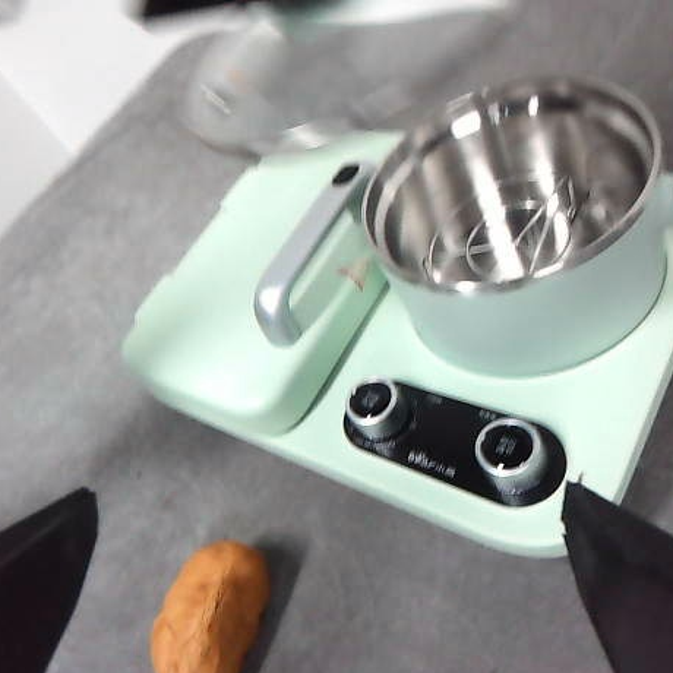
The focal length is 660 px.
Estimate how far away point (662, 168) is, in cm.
31.3
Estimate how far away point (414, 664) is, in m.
0.364
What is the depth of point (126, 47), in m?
1.154
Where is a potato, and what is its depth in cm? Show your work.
Pixel: (211, 619)
Opposite edges: (162, 601), (255, 642)
Apparent span = √((255 - 162)² + (642 - 601)²) = 102 px
Actual span ≈ 6.2 cm
Depth = focal length × actual span / apparent span = 660 × 6.2 / 102 = 40.1 cm
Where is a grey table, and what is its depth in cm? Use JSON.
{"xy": [27, 425], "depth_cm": 62.4}
